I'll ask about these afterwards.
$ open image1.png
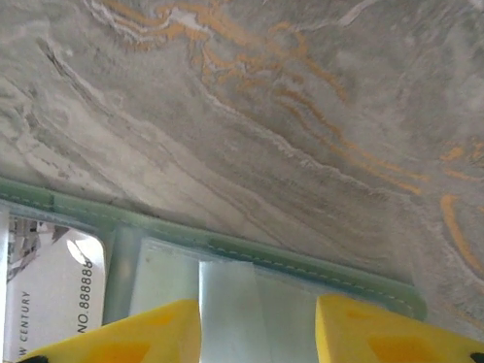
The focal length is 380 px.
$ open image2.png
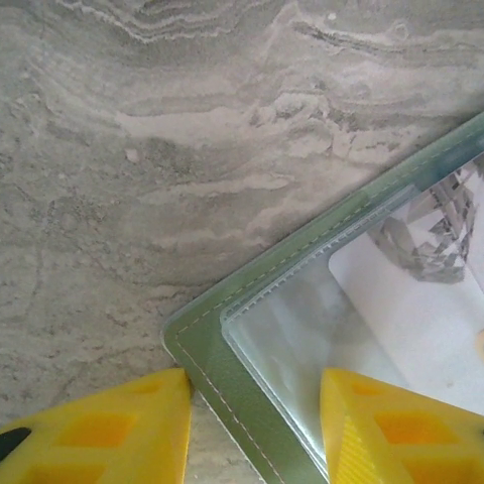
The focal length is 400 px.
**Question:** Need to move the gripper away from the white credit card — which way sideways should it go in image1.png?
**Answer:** right

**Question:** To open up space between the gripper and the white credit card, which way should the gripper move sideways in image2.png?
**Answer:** left

